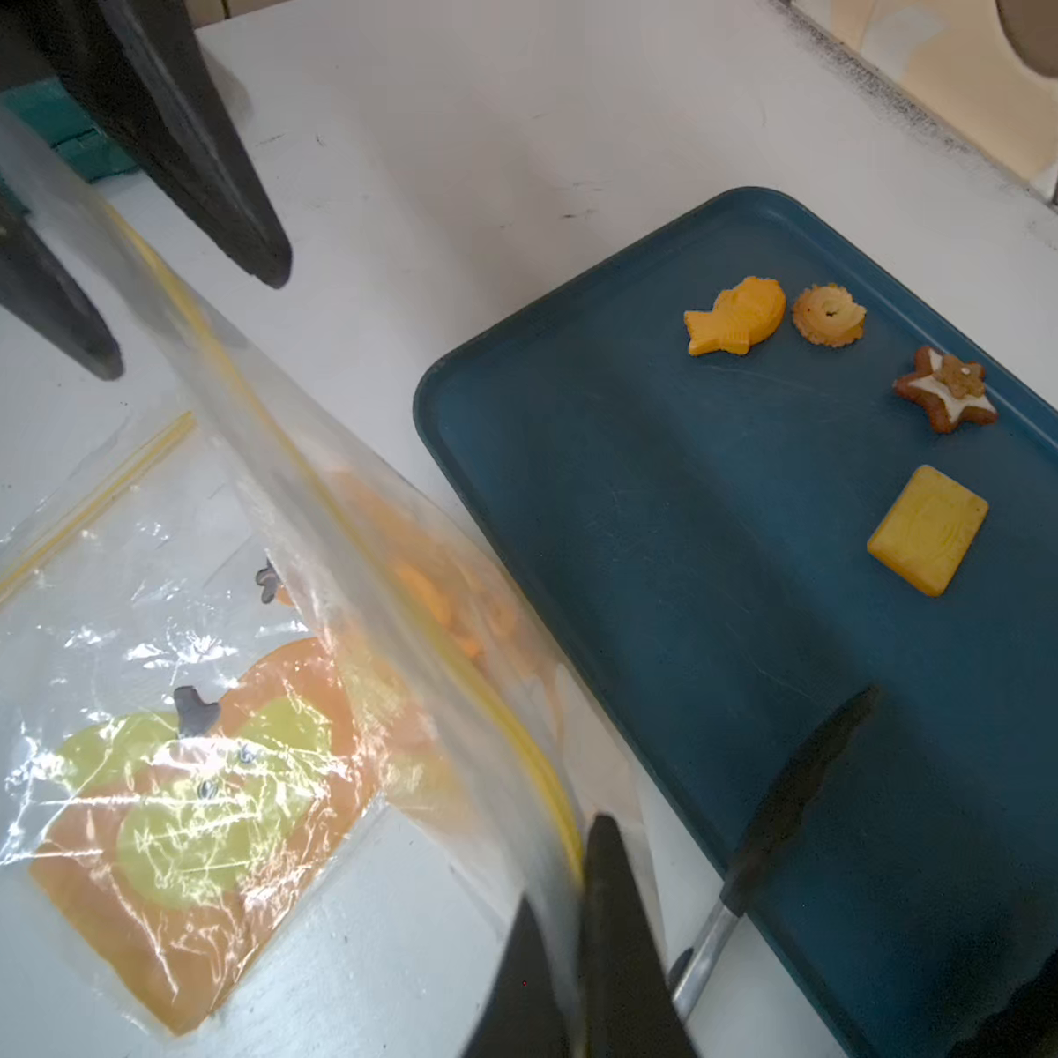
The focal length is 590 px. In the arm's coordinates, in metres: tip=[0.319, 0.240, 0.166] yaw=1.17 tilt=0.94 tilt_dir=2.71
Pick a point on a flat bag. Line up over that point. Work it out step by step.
Flat bag: pixel (148, 804)
Going straight down, the gripper lands at: (557, 851)
Gap right in the image ≈ -0.165 m
Gap up in the image ≈ 0.015 m
Image right, in the arm's axes = (cos(yaw), sin(yaw)) = (cos(1.17), sin(1.17)) = (0.390, 0.921)
Image up, in the arm's axes = (-sin(yaw), cos(yaw)) = (-0.921, 0.390)
Move = gap right · image right + gap up · image up = -0.165 · (0.390, 0.921) + 0.015 · (-0.921, 0.390) = (-0.078, -0.146) m
Target = tip + move = (0.319, 0.240) + (-0.078, -0.146) = (0.241, 0.094) m
Distance to move = √((-0.078)² + (-0.146)²) = 0.166 m
Lined up already (within 0.02 m)? 0.166 ≥ 0.02, so no
